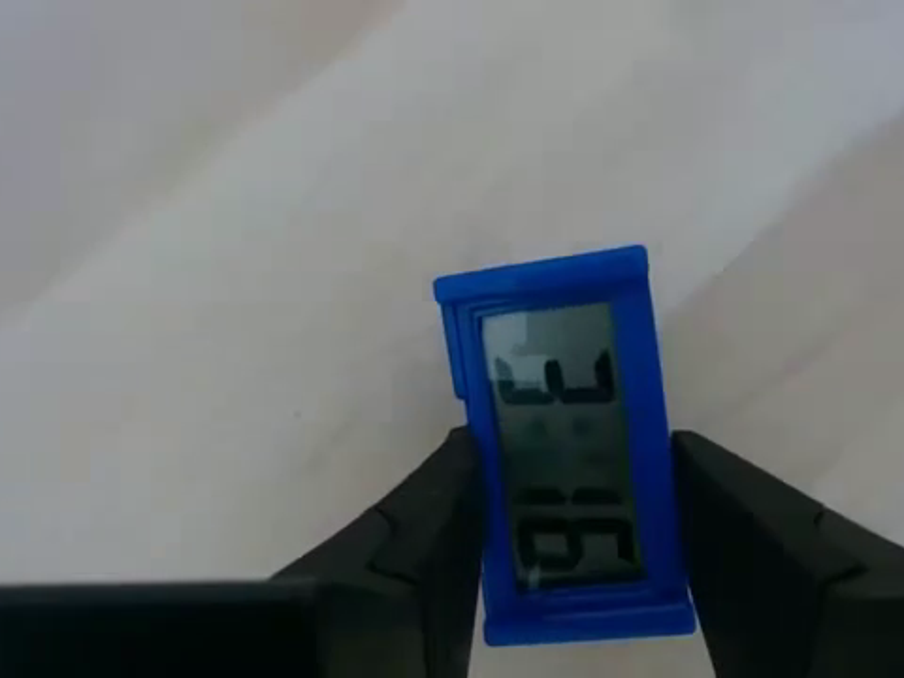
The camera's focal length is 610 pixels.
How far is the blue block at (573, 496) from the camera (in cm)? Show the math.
Physical size ≈ 6.0 cm
Edges: (539, 261), (594, 641)
Size in the image = √((594 - 539)² + (641 - 261)²) = 384 px
Distance = focal length · physical size / size in the image = 610 · 6.0 / 384 = 9.5 cm
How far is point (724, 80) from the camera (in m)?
0.131
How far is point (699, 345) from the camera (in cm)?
12.6
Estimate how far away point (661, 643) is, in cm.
12.1
